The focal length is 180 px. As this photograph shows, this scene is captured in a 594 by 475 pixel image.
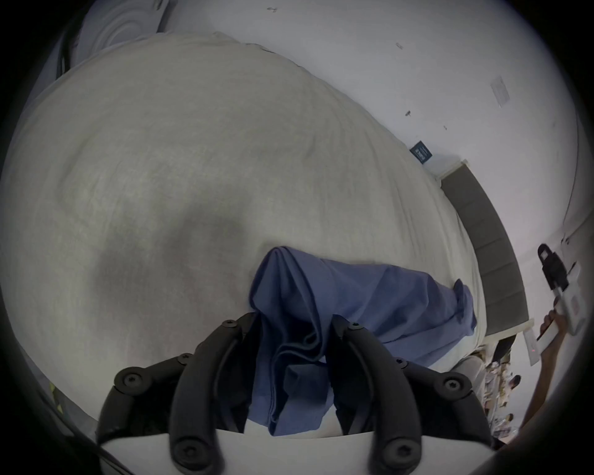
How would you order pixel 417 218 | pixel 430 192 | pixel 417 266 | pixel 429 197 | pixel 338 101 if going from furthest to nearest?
pixel 430 192 → pixel 429 197 → pixel 338 101 → pixel 417 218 → pixel 417 266

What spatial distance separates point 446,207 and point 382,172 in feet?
2.476

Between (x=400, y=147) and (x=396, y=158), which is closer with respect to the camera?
(x=396, y=158)

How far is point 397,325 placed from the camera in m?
0.157

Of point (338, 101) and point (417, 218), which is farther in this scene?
point (338, 101)

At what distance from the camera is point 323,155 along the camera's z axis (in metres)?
0.234

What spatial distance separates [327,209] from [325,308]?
0.390ft

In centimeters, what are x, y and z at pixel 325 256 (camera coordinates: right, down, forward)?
(2.6, 1.7, 16.3)

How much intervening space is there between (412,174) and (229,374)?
2.345 ft

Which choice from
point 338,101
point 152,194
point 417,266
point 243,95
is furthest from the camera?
point 338,101

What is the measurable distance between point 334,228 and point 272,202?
0.071 m

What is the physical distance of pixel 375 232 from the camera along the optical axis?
22.5 cm

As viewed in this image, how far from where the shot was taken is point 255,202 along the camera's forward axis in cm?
14.8

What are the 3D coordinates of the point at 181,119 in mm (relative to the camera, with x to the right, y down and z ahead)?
(-129, -134, 139)

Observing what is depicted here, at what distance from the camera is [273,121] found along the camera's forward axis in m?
0.215

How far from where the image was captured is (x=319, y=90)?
0.439 metres

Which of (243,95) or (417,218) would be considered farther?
(417,218)

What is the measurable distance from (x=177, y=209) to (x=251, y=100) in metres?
0.221

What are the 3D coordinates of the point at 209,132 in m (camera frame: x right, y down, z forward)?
(-0.094, -0.113, 0.151)

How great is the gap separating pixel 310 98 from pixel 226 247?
420 mm

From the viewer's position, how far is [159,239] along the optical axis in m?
0.097

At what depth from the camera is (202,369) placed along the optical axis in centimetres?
4.6

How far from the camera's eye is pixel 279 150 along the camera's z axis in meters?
0.192
